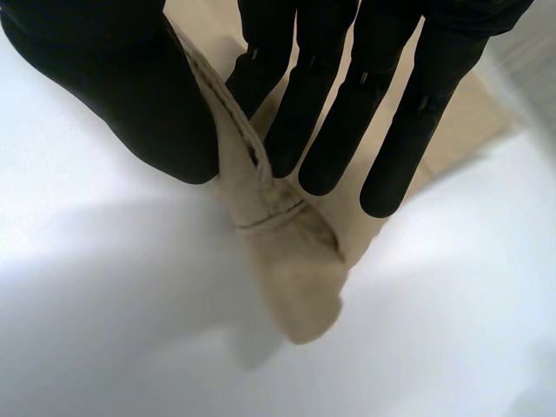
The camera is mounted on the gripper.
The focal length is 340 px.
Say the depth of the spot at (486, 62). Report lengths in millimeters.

576 millimeters

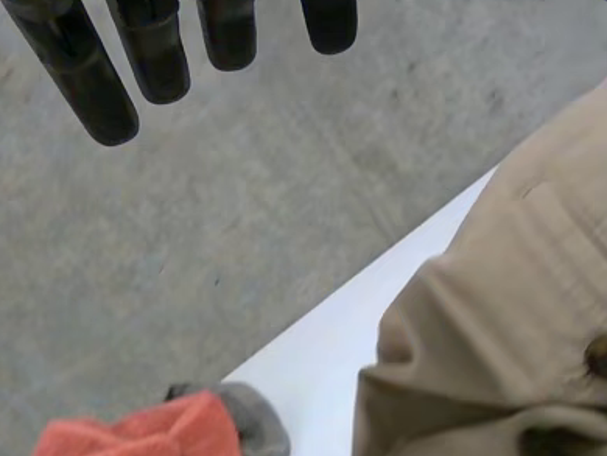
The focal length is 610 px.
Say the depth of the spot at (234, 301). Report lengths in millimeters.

736 millimeters

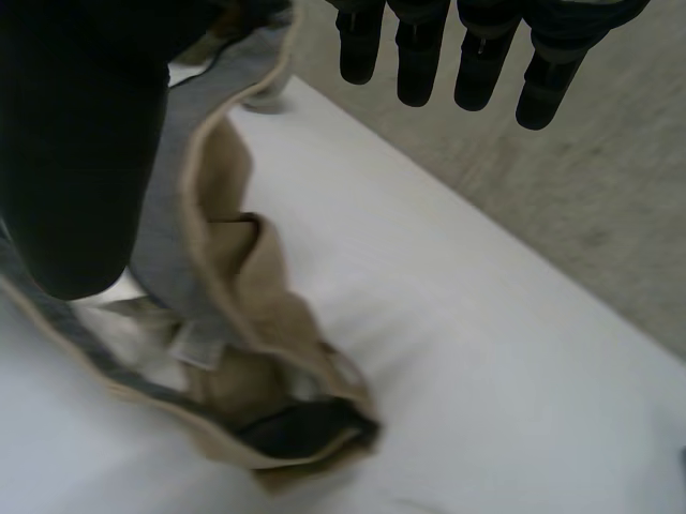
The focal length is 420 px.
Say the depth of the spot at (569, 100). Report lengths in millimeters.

587 millimeters

